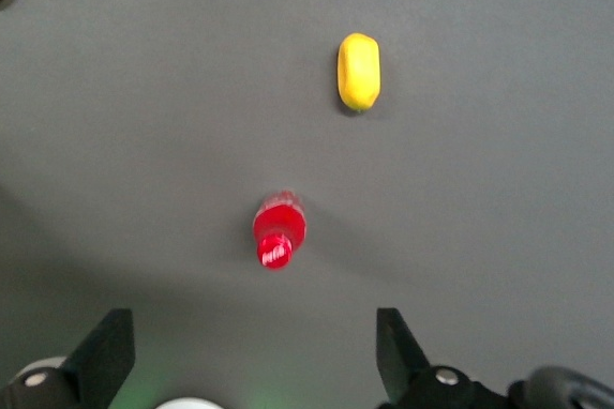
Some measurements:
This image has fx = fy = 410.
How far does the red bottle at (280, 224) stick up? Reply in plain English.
Its top is 0.188 meters up.
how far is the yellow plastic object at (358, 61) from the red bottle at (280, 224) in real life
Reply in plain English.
0.203 meters or so.
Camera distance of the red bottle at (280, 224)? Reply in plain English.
0.361 meters.
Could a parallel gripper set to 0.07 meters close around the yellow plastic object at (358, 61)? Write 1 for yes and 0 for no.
1
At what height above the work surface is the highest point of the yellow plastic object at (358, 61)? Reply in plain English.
Its top is 0.046 meters up.
